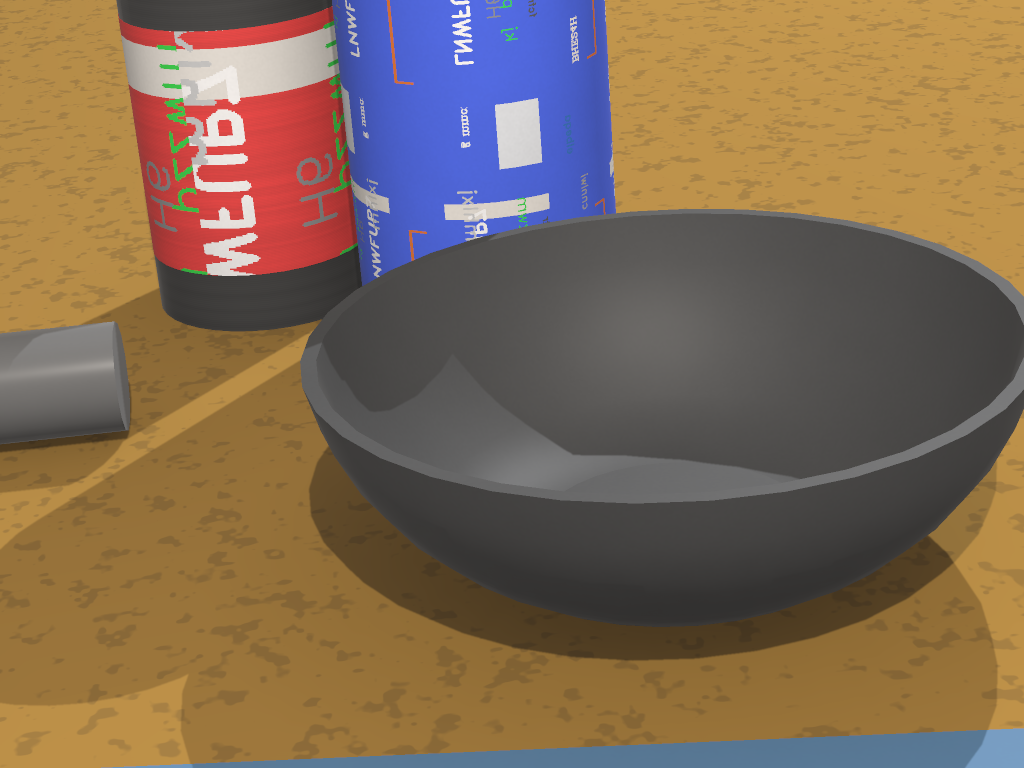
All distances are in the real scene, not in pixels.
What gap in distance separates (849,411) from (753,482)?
26 mm

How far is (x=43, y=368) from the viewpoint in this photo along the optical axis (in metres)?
0.450

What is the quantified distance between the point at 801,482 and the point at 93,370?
0.613 ft

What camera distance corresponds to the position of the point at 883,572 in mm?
386

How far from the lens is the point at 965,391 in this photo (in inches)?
15.61

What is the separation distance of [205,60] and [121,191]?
0.147 meters

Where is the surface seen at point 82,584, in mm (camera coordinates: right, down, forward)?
(-84, 39, 404)

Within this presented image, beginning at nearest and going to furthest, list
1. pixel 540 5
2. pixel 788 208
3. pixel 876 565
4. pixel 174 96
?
pixel 876 565
pixel 540 5
pixel 174 96
pixel 788 208

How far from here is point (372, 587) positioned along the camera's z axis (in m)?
0.395

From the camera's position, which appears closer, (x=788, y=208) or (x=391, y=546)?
(x=391, y=546)

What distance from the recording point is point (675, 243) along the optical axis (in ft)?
1.458

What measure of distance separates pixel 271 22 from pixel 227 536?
0.446ft

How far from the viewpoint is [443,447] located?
41.5 centimetres

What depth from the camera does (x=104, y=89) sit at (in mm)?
736

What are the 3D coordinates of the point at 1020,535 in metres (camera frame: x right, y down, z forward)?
(0.098, 0.029, 0.396)

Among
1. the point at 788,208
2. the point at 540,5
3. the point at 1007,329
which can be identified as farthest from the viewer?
the point at 788,208

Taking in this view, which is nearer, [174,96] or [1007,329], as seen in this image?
[1007,329]

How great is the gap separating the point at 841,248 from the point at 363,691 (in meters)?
0.143

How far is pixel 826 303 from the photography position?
17.04 inches

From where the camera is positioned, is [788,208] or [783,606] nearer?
[783,606]

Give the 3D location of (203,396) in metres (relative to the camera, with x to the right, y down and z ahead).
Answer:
(-0.072, 0.003, 0.483)

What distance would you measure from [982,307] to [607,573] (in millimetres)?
108

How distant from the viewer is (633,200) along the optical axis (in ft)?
1.928
